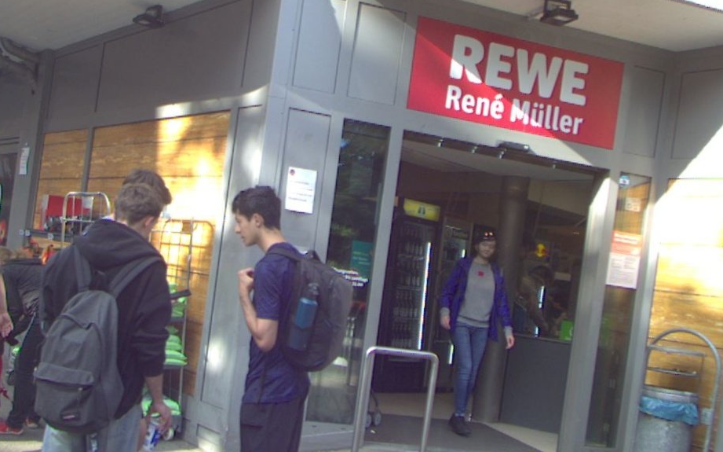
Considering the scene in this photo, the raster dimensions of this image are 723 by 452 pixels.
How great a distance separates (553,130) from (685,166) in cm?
113

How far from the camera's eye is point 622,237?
21.5ft

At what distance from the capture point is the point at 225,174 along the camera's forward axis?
5749 mm

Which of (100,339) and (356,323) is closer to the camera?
(100,339)

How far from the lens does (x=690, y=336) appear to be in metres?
6.35

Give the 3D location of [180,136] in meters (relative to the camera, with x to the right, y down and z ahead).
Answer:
(-1.51, -0.72, 6.35)

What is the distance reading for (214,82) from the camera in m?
6.07

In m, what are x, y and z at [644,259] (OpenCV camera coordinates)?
(2.26, 0.28, 6.66)

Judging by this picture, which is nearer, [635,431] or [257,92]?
[257,92]

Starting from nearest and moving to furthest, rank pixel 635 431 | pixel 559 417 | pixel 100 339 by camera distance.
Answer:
pixel 100 339 → pixel 635 431 → pixel 559 417

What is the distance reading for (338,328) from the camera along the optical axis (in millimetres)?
3220

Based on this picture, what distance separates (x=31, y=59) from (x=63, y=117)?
39.9 inches

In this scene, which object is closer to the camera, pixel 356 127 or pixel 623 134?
pixel 356 127

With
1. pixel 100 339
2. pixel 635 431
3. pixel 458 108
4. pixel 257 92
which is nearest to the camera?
pixel 100 339

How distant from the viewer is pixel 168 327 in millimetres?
2862

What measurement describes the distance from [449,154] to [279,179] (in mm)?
2262

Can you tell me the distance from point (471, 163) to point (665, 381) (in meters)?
2.50

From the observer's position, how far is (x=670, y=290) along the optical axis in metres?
6.50

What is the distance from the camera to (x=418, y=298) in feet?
30.4

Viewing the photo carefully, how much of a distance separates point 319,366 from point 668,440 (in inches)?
147

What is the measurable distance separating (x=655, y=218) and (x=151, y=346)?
4975 mm

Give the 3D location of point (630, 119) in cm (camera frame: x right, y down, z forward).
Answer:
(210, -80, 656)

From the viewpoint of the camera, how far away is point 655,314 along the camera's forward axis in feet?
21.5
